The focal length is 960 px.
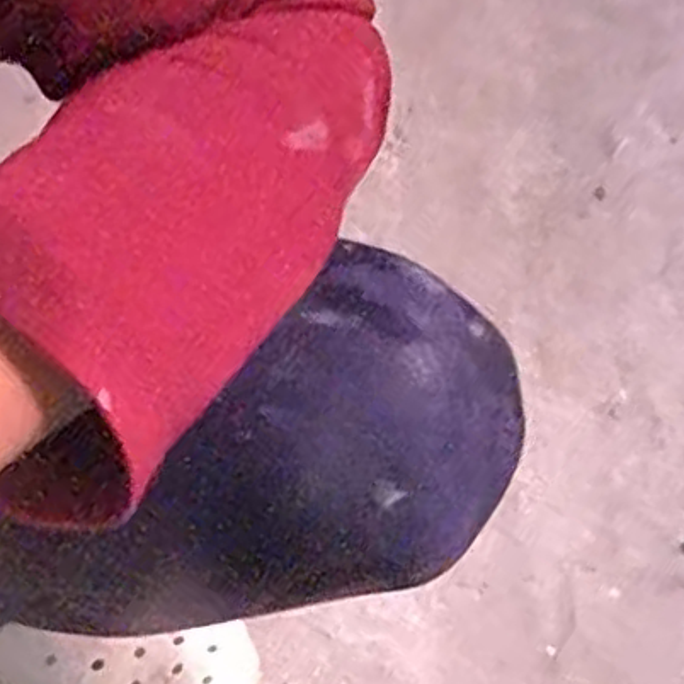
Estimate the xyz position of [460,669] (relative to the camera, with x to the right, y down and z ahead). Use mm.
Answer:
(74, 205, 586)

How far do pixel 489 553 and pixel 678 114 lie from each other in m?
0.536

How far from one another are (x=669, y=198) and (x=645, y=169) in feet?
0.134

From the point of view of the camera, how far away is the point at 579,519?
0.658 m

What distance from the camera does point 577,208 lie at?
2.849 feet

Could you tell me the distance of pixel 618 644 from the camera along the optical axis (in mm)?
596

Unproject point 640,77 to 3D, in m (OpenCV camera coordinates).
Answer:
(0.296, -0.259, 0.977)

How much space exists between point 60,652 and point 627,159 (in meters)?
0.662

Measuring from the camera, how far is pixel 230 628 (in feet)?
1.802

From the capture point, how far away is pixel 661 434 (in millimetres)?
702

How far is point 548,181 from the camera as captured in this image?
0.888 m

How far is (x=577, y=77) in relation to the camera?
0.938 meters

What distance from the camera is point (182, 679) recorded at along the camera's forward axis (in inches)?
20.72

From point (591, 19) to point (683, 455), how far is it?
1.594ft

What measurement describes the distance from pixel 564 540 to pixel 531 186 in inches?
14.49

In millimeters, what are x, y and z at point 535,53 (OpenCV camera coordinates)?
(187, -275, 955)

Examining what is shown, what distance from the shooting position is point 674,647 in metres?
0.588
